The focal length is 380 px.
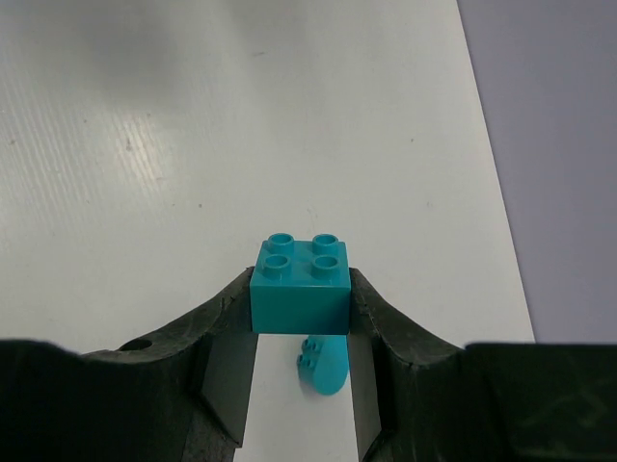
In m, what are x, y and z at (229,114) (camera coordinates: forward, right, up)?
(0.355, -0.081, 0.108)

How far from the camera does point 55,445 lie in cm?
3.8

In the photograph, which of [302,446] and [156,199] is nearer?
[156,199]

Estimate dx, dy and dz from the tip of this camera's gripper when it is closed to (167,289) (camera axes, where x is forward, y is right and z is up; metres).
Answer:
(0.175, -0.122, -0.033)

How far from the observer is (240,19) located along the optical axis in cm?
36.3

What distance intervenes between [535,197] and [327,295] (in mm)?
490

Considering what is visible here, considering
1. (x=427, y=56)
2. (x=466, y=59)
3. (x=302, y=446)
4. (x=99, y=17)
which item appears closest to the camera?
(x=99, y=17)

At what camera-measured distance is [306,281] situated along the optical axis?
122 millimetres

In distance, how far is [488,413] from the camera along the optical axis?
0.103 feet

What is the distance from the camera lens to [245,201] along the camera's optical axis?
0.360 m

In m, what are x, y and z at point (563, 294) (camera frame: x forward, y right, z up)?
(0.517, 0.342, -0.090)

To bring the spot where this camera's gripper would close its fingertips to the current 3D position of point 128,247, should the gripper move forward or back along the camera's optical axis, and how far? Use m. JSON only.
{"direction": "forward", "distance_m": 0.161}

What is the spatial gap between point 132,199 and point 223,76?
14.1cm

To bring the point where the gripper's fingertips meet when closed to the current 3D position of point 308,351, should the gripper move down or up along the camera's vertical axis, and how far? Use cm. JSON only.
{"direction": "down", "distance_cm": 10.3}

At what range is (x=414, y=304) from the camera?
17.99 inches

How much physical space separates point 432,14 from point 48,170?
1.547 ft

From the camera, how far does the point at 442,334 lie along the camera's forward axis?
47.8cm

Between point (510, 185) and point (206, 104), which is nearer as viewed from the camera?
point (206, 104)

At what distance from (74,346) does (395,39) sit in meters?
0.460

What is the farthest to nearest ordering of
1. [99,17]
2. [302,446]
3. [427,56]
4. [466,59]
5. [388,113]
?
[466,59] > [427,56] > [388,113] > [302,446] > [99,17]

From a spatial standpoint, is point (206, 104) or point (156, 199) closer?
point (156, 199)

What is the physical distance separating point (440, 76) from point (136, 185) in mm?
393

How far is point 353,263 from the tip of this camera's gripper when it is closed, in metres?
0.272

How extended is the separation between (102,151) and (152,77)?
0.078 metres

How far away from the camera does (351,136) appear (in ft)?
1.381

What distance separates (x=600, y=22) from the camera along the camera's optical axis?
394mm

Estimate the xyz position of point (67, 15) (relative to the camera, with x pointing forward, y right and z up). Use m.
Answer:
(0.295, -0.195, 0.168)
